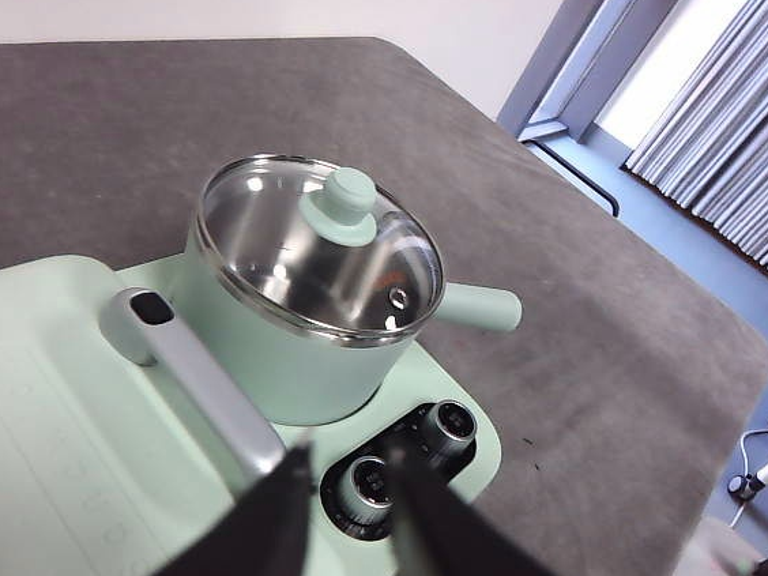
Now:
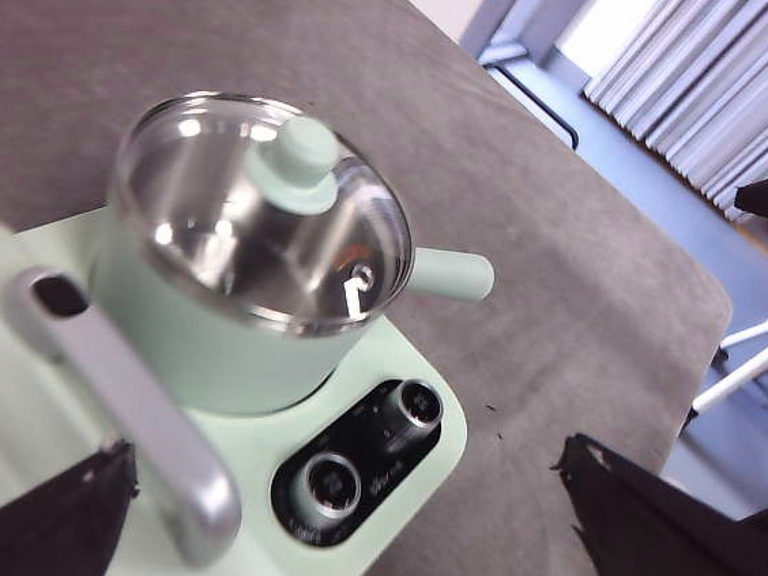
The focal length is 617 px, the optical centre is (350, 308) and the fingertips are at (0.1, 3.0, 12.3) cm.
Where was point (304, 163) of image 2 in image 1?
[348, 203]
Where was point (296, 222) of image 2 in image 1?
[340, 259]
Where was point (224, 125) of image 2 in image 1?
[281, 182]
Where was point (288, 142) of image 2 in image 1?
[334, 186]
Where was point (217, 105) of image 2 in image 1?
[276, 166]
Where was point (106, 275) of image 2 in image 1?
[184, 303]
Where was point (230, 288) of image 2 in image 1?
[287, 308]
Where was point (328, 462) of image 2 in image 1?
[371, 462]
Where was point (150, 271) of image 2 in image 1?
[223, 291]
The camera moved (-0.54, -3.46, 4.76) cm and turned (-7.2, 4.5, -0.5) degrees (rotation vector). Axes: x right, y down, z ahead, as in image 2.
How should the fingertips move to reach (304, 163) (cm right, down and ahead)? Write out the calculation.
Same point in image 1: (348, 203)
Lens distortion: small
Corrected for the turn = (348, 203) rotated by (7.2, -4.5, 0.5) degrees = (300, 120)
Disparity in y = 120 − 163 = -43 px
Pixels from centre = 120 − 308 = -188 px
Depth = (focal length × move down − pixels from centre × move ahead) ÷ disparity = (617 × (-3.46) − (-188) × 4.76) ÷ (-43) = (-2134.82 − (-894.88)) ÷ (-43) = -1239.94 ÷ (-43) = 28.8 cm
Right of the camera = (x − centre x) × depth ÷ focal length = (304 − 350) × 28.8 ÷ 617 = -2.1 cm
Down from the camera = (y − centre y) × depth ÷ focal length = (163 − 308) × 28.8 ÷ 617 = -6.8 cm
Offset = (right, down, depth) − fingertips = (-2.1, -6.8, 28.8) − (0.1, 3.0, 12.3) = (-2.2, -9.8, 16.5) cm
Between the fingers? no
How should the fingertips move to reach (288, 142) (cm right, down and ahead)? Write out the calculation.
Same point in image 1: (334, 186)
Lens distortion: small
Corrected for the turn = (334, 186) rotated by (7.2, -4.5, 0.5) degrees = (285, 102)
Disparity in y = 102 − 142 = -40 px
Pixels from centre = 102 − 308 = -206 px
Depth = (focal length × move down − pixels from centre × move ahead) ÷ disparity = (617 × (-3.46) − (-206) × 4.76) ÷ (-40) = (-2134.82 − (-980.56)) ÷ (-40) = -1154.26 ÷ (-40) = 28.9 cm
Right of the camera = (x − centre x) × depth ÷ focal length = (288 − 350) × 28.9 ÷ 617 = -2.9 cm
Down from the camera = (y − centre y) × depth ÷ focal length = (142 − 308) × 28.9 ÷ 617 = -7.8 cm
Offset = (right, down, depth) − fingertips = (-2.9, -7.8, 28.9) − (0.1, 3.0, 12.3) = (-3.0, -10.8, 16.6) cm
Between the fingers? no
